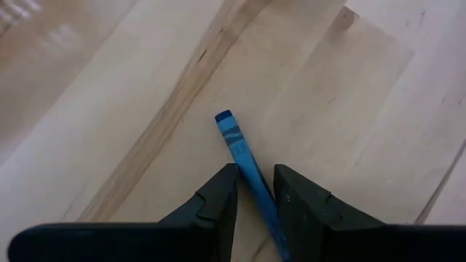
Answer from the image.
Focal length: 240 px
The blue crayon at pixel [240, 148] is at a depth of 0.10 metres.
